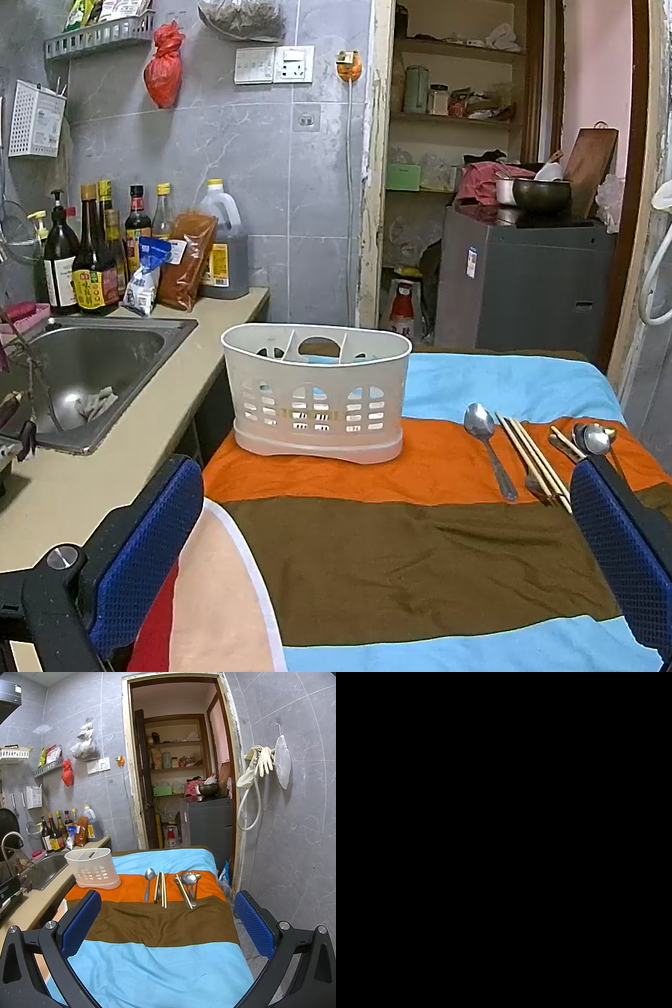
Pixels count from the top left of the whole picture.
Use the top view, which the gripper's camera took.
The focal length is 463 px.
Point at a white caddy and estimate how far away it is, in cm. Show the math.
Pixel: (315, 390)
Edges: (230, 384), (403, 399)
Apparent size = sqrt((403 - 230)**2 + (399 - 384)**2) = 174 px
Actual size ~ 17.7 cm
Depth = focal length * actual size / apparent size = 463 * 17.7 / 174 = 47.1 cm
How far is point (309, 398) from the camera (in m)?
0.440
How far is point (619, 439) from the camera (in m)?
0.537
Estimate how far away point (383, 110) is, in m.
0.929
